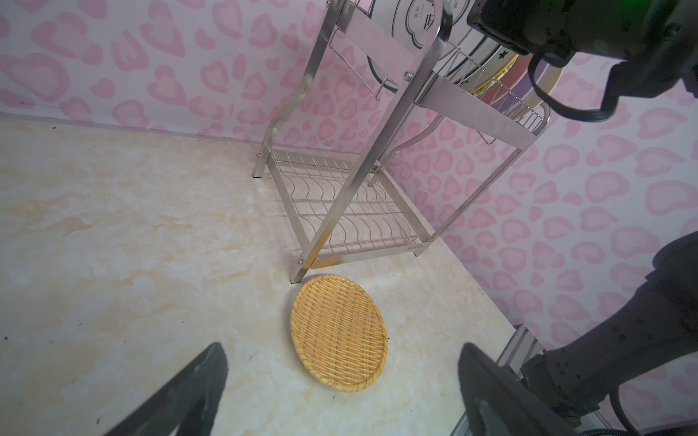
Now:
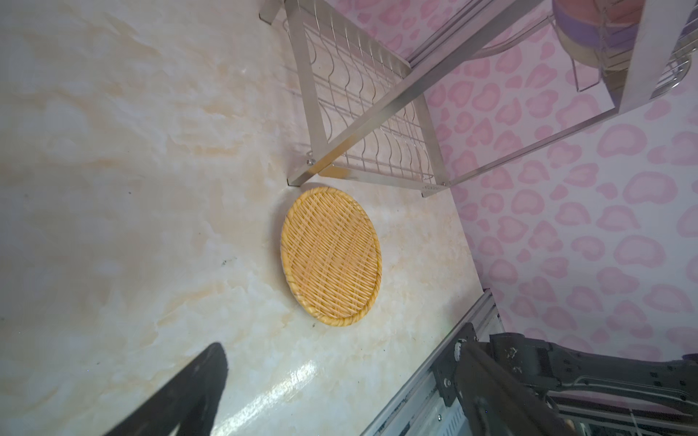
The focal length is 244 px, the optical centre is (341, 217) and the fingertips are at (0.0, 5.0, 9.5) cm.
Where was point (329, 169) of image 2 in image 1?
[318, 261]
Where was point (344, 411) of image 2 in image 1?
out of view
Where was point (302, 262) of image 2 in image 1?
[312, 341]
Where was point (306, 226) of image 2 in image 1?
[310, 311]
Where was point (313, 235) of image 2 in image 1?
[317, 317]
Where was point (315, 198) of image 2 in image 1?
[313, 287]
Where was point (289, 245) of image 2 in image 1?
[298, 329]
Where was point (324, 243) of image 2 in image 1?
[328, 321]
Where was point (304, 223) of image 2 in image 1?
[308, 309]
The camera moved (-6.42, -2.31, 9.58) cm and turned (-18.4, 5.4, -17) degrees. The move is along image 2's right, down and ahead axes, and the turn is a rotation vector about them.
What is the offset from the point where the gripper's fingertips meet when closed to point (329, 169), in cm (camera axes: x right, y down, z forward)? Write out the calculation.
In image 1: (318, 261)
Lens distortion: small
With the camera's turn undone = (318, 261) rotated by (18.4, -5.4, 17) degrees = (294, 171)
Parallax in x = 294 - 329 = -35 px
Pixels from centre = 294 - 341 = -47 px
Depth = (focal length * move right - pixels from centre * move ahead) / parallax = (244 * (-6.42) - (-47) * 9.58) / (-35) = (-1566.48 - (-450.26)) / (-35) = -1116.22 / (-35) = 31.9 cm
Right of the camera ≈ -1.5 cm
Down from the camera ≈ -5.9 cm
From the fingertips = (right, down, depth) - fingertips = (-1.5, -5.9, 31.9) - (0.0, 5.0, 9.5) = (-1.5, -10.9, 22.4) cm
Between the fingers? no
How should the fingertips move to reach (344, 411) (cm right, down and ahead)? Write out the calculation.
In image 1: out of view, so can't triangulate
Estimated depth ≈ 30.0 cm
Right of the camera ≈ 0.4 cm
Down from the camera ≈ 22.3 cm
From the fingertips = (right, down, depth) - fingertips = (0.4, 22.3, 30.0) - (0.0, 5.0, 9.5) = (0.4, 17.3, 20.5) cm
Between the fingers? no
